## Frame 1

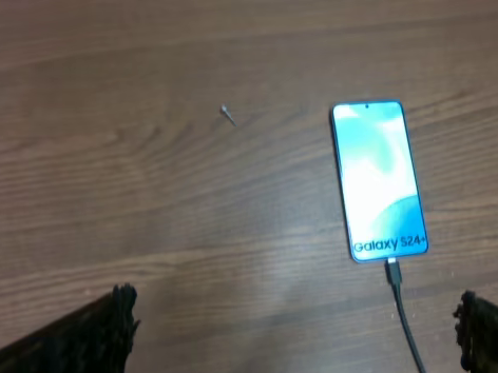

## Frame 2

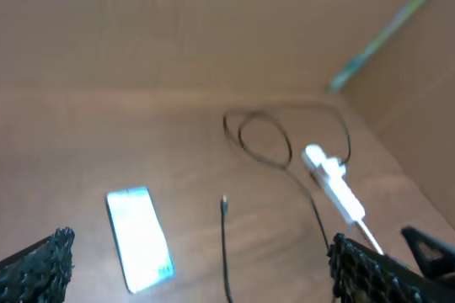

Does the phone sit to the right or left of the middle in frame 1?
right
